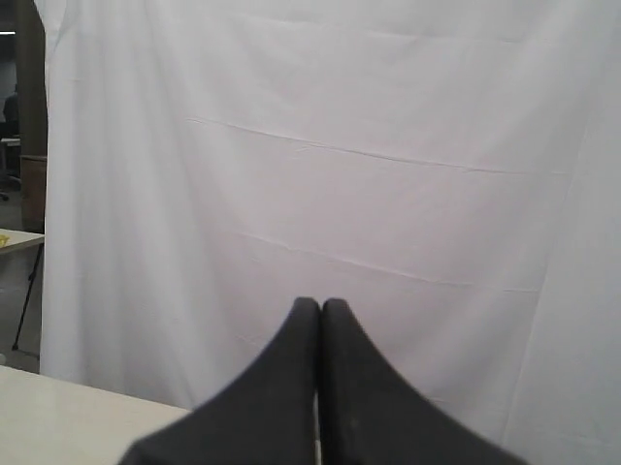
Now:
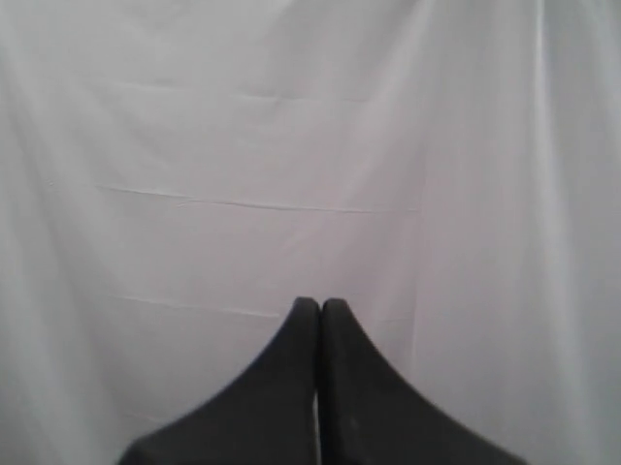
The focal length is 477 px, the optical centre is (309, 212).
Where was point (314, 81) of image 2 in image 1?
[461, 18]
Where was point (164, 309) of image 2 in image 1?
[280, 248]
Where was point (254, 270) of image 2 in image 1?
[370, 222]
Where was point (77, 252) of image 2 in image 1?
[204, 185]
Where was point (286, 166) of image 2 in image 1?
[416, 114]
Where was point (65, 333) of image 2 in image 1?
[192, 258]
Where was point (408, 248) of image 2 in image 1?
[546, 217]
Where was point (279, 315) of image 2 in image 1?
[392, 269]
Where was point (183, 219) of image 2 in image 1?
[304, 163]
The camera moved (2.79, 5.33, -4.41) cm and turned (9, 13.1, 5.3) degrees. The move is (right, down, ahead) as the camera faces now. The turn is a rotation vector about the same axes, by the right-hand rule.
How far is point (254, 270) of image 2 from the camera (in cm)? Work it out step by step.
Same point in image 1: (370, 222)
Lens distortion: small
Corrected for the turn = (370, 222) rotated by (-9, -13.1, -5.3) degrees = (265, 297)
Shift in y = 297 − 270 = 27 px
Pixels from centre = 297 − 212 = 85 px
Depth = (focal length × move down − pixels from centre × move ahead) ÷ shift = (477 × 5.33 − 85 × (-4.41)) ÷ 27 = (2542.41 − (-374.85)) ÷ 27 = 2917.26 ÷ 27 = 108.0 cm
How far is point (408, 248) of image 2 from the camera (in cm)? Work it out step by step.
Same point in image 1: (546, 217)
Lens distortion: small
Corrected for the turn = (546, 217) rotated by (-9, -13.1, -5.3) degrees = (426, 274)
Shift in y = 274 − 248 = 26 px
Pixels from centre = 274 − 212 = 62 px
Depth = (focal length × move down − pixels from centre × move ahead) ÷ shift = (477 × 5.33 − 62 × (-4.41)) ÷ 26 = (2542.41 − (-273.42)) ÷ 26 = 2815.83 ÷ 26 = 108.3 cm
